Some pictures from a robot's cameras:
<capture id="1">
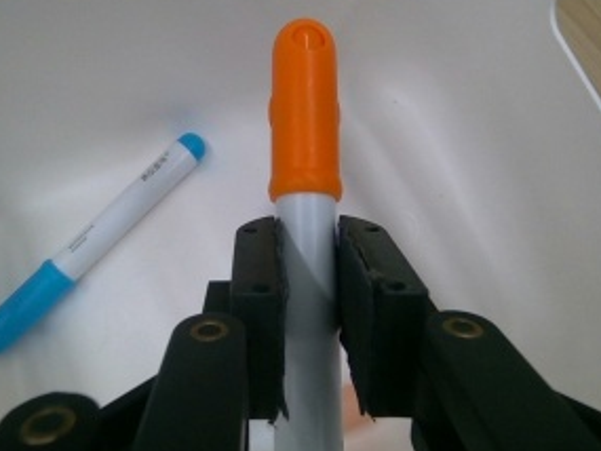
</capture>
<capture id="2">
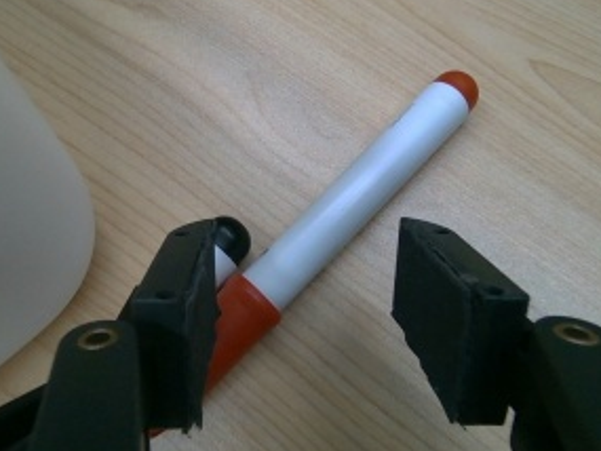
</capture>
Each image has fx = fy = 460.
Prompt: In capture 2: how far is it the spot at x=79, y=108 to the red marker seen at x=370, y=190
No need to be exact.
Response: 10 cm

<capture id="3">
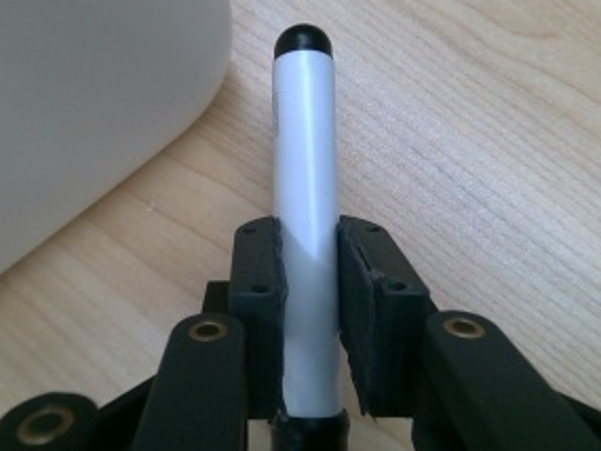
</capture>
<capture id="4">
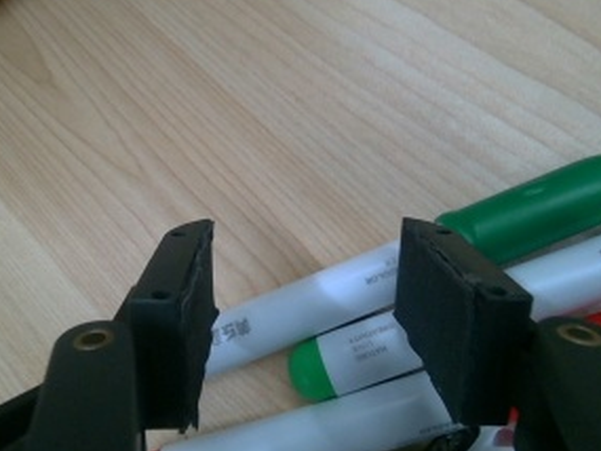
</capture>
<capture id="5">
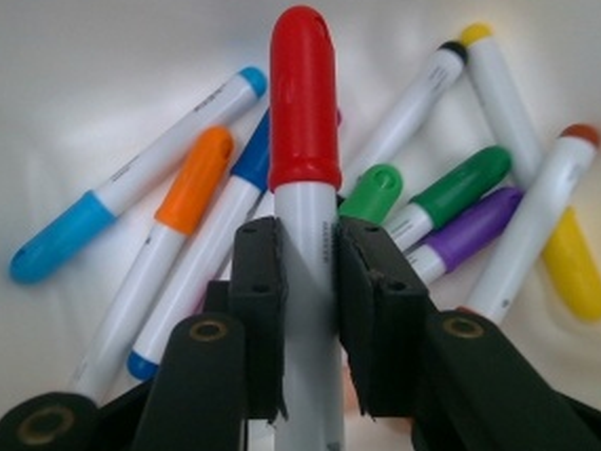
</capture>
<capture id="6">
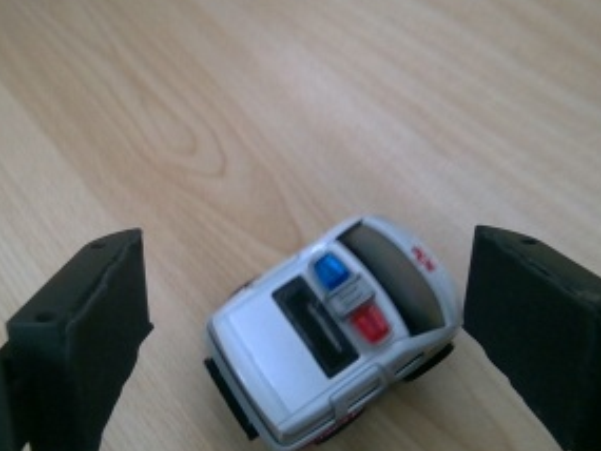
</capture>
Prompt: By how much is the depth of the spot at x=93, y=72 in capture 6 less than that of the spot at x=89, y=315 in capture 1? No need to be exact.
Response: 4 cm

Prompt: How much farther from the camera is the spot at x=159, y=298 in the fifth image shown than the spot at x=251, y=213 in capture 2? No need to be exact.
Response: 6 cm

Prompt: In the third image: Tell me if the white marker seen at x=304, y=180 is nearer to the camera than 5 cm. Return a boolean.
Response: false

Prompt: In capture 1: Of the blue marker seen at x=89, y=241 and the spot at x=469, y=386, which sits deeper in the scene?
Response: the blue marker seen at x=89, y=241

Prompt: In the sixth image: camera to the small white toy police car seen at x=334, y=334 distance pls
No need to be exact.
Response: 11 cm

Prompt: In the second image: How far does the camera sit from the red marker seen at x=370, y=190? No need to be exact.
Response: 13 cm

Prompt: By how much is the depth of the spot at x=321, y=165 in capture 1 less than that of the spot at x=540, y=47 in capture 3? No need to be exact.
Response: 4 cm

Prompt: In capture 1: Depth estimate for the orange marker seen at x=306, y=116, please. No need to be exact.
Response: 11 cm

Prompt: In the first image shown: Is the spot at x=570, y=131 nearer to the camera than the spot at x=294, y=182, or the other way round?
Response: the spot at x=294, y=182

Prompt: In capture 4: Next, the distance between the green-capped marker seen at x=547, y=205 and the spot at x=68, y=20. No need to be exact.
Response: 16 cm

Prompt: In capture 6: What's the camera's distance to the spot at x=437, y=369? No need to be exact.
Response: 13 cm

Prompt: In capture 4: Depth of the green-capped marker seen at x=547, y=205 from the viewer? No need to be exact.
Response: 11 cm

